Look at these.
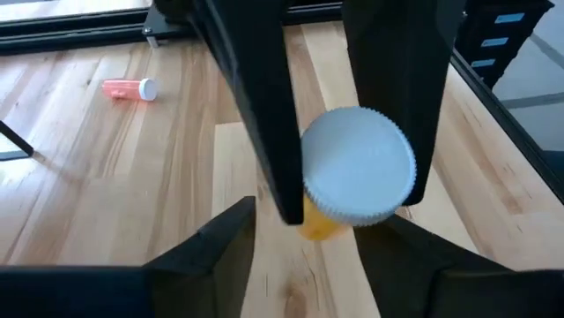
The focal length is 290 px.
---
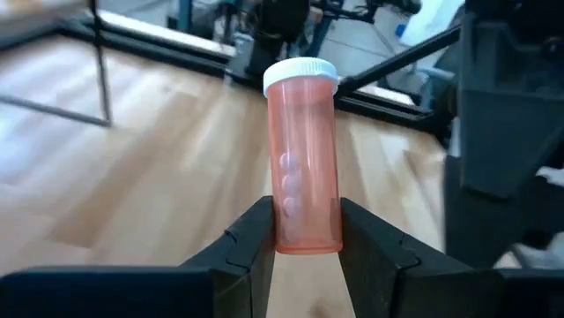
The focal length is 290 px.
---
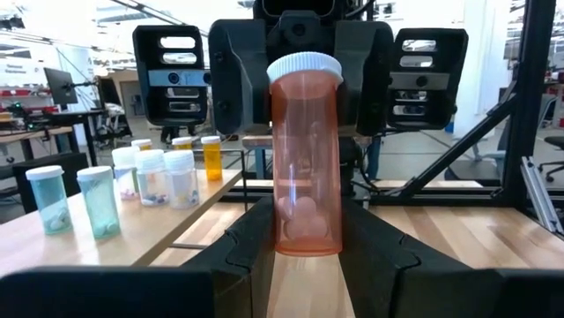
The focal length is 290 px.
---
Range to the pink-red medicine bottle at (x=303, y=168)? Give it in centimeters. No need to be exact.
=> 9 cm
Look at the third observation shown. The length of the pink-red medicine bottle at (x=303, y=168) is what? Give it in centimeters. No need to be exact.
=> 7 cm
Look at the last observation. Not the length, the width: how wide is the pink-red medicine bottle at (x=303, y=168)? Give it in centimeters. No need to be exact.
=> 2 cm
